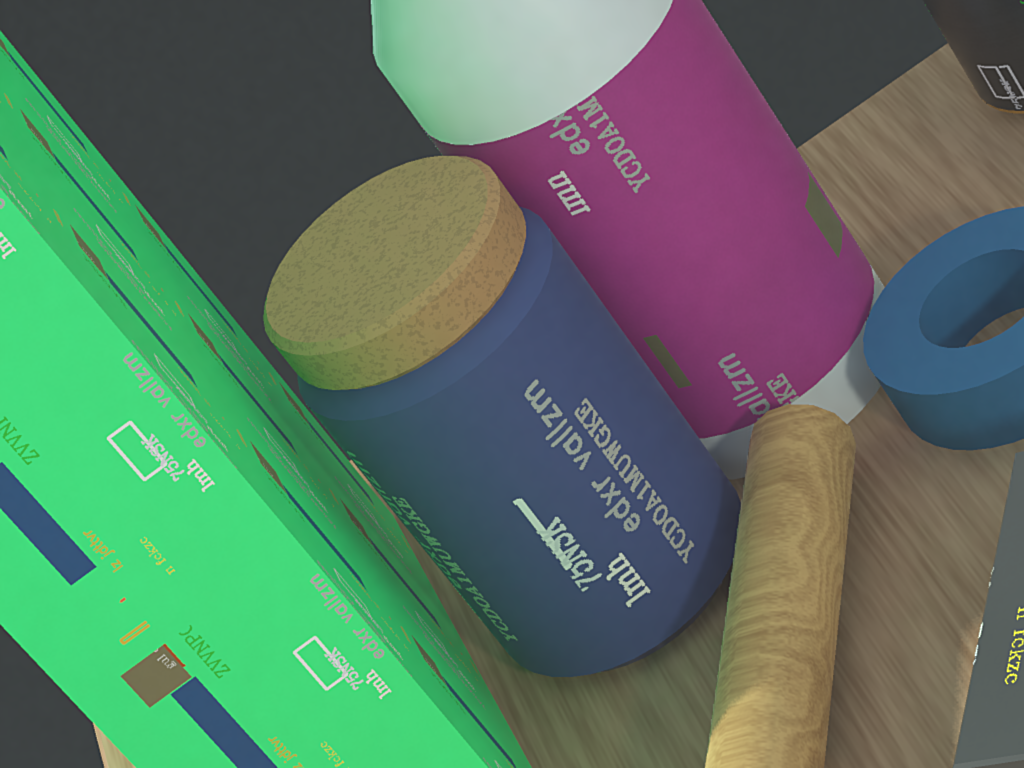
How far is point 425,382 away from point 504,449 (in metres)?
0.024

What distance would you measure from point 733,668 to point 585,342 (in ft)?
0.262

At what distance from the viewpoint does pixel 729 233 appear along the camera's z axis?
68.9cm

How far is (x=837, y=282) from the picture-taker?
2.341 feet

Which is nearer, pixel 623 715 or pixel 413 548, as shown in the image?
pixel 623 715

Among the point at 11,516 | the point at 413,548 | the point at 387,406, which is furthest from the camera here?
the point at 413,548

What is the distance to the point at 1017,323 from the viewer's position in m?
0.683

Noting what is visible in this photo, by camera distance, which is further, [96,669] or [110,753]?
[110,753]

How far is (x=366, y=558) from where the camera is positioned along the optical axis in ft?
2.193

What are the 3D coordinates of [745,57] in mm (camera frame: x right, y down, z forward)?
(164, -230, 2110)

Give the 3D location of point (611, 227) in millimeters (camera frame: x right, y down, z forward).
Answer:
(23, -36, 681)

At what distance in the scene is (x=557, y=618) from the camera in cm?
68.6

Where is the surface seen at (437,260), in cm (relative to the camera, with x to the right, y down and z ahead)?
(-1.6, -2.7, 64.4)

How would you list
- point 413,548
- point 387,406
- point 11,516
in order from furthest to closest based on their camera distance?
point 413,548, point 387,406, point 11,516

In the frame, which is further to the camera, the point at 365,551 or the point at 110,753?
the point at 110,753

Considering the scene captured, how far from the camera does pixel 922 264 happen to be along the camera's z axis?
2.357ft

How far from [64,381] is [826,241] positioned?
0.752 ft

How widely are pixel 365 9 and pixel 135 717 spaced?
6.389 ft

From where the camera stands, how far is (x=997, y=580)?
1.967 ft

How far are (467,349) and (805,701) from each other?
10.4cm

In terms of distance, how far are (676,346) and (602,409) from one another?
44 millimetres

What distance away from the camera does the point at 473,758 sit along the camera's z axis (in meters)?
0.613

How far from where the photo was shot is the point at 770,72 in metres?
2.078
